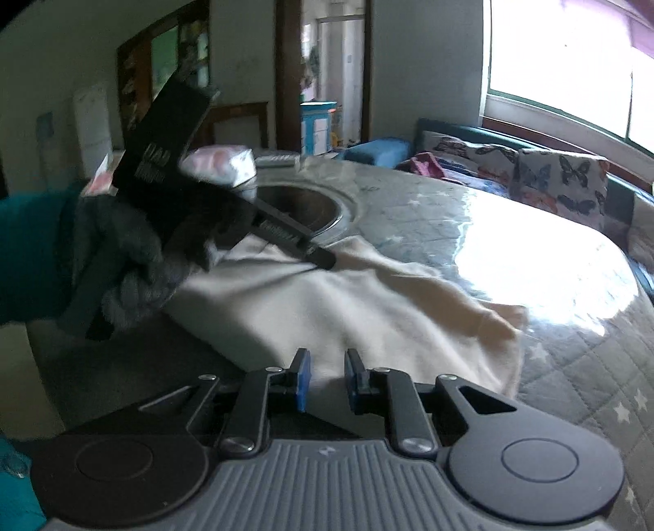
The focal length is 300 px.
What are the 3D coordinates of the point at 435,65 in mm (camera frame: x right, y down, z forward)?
(715, -1441, 1527)

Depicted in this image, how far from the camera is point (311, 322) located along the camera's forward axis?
206mm

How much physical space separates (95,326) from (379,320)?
202 millimetres

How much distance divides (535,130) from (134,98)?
462.8 cm

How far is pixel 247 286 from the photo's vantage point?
9.22 inches

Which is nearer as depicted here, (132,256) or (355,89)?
(132,256)

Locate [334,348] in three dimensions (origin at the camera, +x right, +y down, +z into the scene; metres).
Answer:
(0.005, 0.038, 0.179)

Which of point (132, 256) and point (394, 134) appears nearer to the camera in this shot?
point (132, 256)

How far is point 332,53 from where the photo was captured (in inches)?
130.64

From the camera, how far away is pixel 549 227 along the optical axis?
1.410 ft

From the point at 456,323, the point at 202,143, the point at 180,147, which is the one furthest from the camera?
the point at 202,143

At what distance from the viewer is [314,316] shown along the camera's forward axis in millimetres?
211

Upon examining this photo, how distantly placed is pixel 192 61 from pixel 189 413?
11.718ft

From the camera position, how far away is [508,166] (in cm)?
146.7

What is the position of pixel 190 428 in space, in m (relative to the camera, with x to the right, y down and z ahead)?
(-0.033, 0.035, 0.062)

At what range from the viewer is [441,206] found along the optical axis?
464mm

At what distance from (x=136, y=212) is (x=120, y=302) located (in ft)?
0.187

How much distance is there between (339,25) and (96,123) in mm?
3478

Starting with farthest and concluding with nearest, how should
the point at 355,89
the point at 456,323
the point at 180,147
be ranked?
the point at 355,89 > the point at 456,323 > the point at 180,147

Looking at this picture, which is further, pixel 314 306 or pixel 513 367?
pixel 314 306

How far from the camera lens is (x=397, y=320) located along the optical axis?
8.35 inches

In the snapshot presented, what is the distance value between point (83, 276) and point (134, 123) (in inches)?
176.82

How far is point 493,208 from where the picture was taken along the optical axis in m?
0.477
